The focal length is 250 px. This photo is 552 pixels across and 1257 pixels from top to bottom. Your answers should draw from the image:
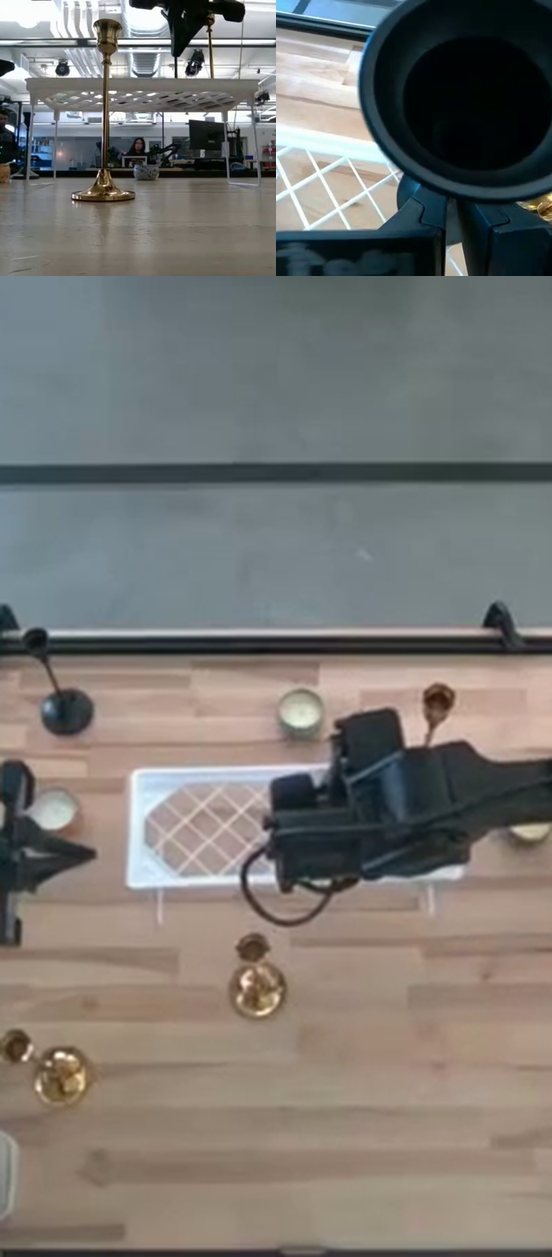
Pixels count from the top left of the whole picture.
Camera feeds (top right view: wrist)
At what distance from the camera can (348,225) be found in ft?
1.079

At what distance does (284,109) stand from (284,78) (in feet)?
0.201

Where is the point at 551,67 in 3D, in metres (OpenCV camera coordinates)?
(0.038, -0.020, 0.067)

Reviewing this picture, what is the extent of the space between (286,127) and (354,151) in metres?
0.169

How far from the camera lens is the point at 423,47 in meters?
0.076

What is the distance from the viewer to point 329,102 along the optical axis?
407 millimetres

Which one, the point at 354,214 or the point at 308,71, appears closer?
the point at 354,214

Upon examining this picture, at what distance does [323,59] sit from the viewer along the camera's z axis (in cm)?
44.5

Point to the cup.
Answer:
[486, 107]

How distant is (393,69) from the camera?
7.0cm

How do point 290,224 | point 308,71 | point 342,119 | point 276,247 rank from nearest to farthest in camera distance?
point 276,247
point 290,224
point 342,119
point 308,71

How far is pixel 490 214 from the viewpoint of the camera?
6.5 centimetres

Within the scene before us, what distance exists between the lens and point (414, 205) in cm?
7.1

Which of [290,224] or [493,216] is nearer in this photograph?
[493,216]

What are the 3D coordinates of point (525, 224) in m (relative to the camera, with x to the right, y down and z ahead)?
(0.027, 0.021, 0.059)

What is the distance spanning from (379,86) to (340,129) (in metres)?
0.340

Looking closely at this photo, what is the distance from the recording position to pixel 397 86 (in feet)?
0.239
